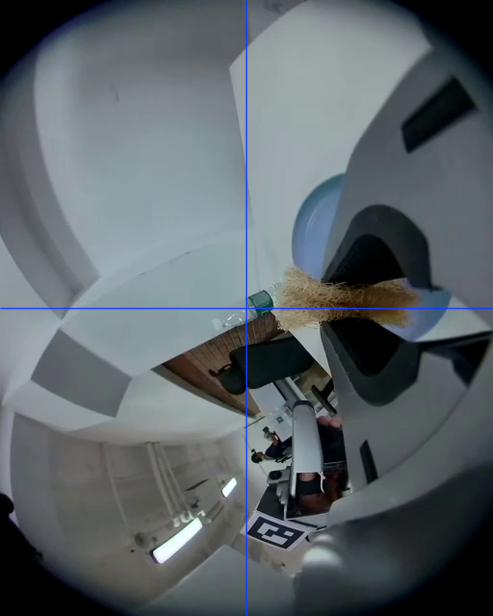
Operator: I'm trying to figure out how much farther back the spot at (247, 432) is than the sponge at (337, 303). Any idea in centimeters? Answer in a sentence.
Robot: It's 351.0 centimeters farther away.
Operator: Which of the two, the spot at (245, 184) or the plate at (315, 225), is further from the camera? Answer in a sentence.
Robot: It's the spot at (245, 184).
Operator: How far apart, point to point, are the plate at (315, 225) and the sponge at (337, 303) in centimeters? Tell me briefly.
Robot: Approximately 18.1 centimeters.
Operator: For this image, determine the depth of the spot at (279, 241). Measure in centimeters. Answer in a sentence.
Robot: I'd estimate 33.9 centimeters.
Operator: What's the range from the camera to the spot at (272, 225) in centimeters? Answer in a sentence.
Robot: The spot at (272, 225) sits about 33.3 centimeters away.
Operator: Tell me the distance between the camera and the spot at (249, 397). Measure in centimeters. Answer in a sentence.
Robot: It's 239.1 centimeters away.
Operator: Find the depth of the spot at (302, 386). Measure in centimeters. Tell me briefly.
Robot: Roughly 230.6 centimeters from the viewpoint.
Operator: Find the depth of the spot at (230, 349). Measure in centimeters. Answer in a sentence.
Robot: Its depth is about 118.4 centimeters.
